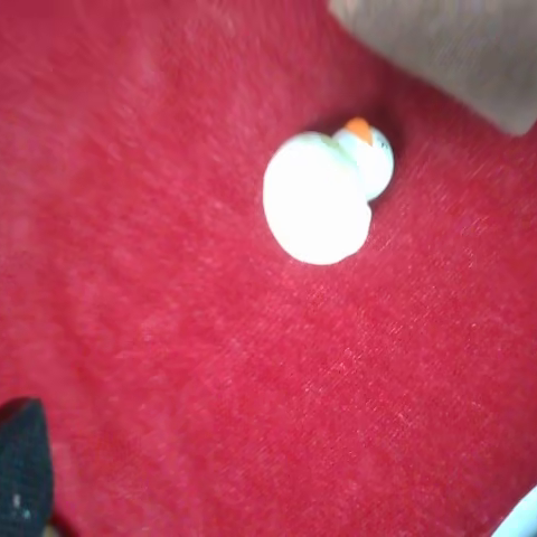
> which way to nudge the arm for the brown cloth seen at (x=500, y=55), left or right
right
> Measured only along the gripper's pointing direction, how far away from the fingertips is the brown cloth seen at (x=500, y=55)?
5.7 in
